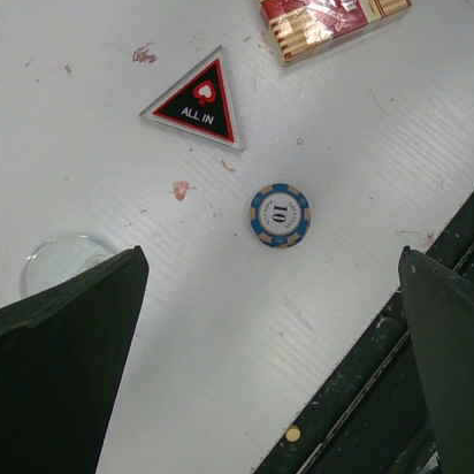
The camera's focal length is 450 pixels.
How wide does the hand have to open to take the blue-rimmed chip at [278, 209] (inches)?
1.6 inches
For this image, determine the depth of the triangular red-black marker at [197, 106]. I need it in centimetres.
29.2 centimetres
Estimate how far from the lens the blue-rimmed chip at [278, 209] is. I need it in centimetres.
30.0 centimetres
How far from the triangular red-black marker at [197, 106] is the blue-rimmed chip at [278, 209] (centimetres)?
8.6 centimetres
